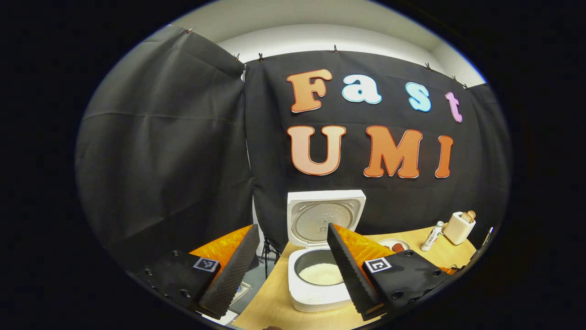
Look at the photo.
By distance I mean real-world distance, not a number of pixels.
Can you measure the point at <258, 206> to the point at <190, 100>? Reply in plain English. I'd say 86.7 cm.
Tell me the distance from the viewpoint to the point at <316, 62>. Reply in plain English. 71.0 cm from the camera.
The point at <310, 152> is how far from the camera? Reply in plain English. About 80.0 cm from the camera.
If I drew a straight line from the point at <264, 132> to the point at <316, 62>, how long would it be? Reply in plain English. About 63.7 cm.
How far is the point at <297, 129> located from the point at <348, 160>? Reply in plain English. 34.2 cm or so.
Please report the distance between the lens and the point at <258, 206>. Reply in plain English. Estimated at 98.9 cm.
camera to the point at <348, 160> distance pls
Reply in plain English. Maybe 74.0 cm.
